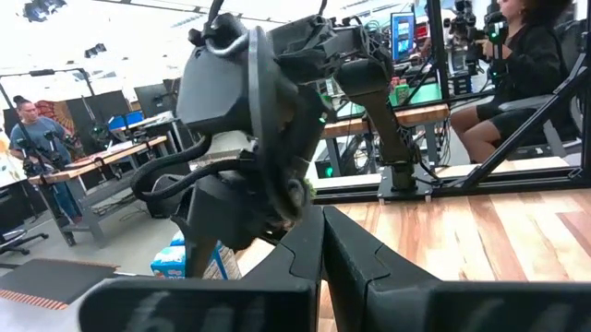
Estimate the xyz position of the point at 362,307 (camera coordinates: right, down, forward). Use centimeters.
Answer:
(1.4, 2.9, 6.3)

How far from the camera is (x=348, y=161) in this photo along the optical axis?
7.101 ft

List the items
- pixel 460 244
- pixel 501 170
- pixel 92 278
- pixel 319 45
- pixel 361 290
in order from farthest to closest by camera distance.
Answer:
pixel 92 278 → pixel 501 170 → pixel 460 244 → pixel 319 45 → pixel 361 290

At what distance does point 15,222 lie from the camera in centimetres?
370.4

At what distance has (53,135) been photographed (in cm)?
333.5

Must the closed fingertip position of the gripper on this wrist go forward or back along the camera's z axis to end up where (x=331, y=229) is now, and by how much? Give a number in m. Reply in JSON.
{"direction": "back", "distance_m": 0.024}

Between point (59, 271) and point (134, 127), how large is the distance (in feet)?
6.47

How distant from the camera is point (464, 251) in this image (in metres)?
0.52

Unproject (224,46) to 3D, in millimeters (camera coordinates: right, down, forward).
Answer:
(-48, -81, 197)

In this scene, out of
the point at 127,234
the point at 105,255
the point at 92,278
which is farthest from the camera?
the point at 127,234

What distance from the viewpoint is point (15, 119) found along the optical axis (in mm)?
3208

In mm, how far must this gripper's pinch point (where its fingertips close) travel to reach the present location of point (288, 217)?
103

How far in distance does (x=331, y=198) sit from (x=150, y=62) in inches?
196.00

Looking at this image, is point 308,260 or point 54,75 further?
point 54,75

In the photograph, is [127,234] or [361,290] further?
[127,234]

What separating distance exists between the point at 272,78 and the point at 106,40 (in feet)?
17.75

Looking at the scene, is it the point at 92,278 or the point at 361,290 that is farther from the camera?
the point at 92,278

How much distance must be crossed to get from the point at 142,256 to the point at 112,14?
3.75m

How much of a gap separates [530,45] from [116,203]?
161.70 inches

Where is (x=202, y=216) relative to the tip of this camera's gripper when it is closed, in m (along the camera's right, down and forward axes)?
(-0.078, 0.015, 0.105)

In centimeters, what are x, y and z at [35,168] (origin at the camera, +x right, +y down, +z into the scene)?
(-290.8, -0.6, 328.3)

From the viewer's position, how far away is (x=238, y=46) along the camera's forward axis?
184mm

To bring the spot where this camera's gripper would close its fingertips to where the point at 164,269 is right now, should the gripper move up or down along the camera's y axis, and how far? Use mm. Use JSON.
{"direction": "down", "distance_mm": 114}

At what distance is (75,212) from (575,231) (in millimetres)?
4240

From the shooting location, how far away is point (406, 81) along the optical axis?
1.84 meters

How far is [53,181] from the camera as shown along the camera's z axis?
309.4 centimetres

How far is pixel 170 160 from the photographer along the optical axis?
0.763 feet
